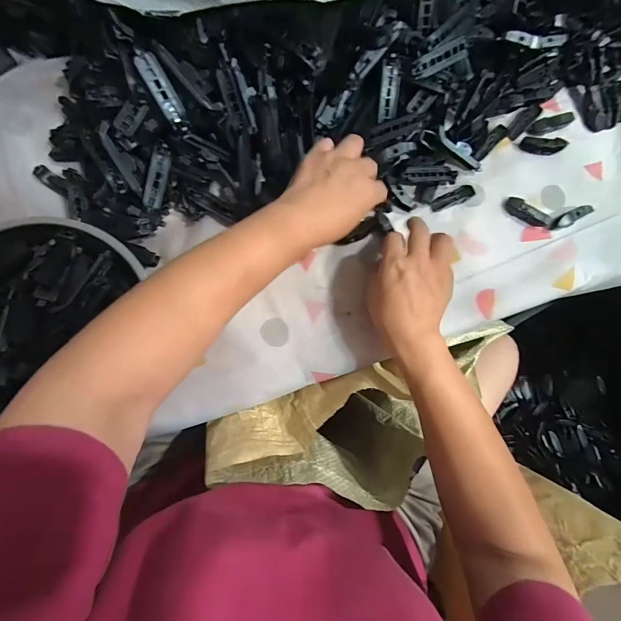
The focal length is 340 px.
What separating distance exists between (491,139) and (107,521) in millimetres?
518

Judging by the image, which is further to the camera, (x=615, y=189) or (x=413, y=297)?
(x=615, y=189)

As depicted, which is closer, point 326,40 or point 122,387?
point 122,387

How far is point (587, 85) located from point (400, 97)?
25.6 cm

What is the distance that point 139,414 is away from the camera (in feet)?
0.741

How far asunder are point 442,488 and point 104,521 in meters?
0.269

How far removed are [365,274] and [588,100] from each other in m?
0.359

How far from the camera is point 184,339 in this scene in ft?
0.793

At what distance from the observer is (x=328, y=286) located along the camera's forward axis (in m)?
0.394

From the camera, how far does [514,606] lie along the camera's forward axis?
23.0cm

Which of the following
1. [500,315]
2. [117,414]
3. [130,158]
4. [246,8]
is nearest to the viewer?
[117,414]

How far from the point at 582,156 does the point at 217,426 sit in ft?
1.798

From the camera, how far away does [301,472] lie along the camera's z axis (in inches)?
13.22

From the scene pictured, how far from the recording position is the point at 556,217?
1.344 ft

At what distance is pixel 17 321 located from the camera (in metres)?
0.295

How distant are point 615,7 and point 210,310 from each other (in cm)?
60.7

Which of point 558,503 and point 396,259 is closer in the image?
point 396,259

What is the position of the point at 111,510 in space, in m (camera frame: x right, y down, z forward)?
(-0.107, 0.108, 0.184)

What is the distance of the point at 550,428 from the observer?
741 mm

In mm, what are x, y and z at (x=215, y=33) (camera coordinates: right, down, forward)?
(-86, -250, 309)

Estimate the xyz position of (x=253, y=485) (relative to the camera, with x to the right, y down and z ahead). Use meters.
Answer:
(-0.046, 0.143, 0.279)

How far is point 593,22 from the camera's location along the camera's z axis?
16.92 inches

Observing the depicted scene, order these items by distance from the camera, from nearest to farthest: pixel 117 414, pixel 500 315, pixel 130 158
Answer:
pixel 117 414
pixel 130 158
pixel 500 315
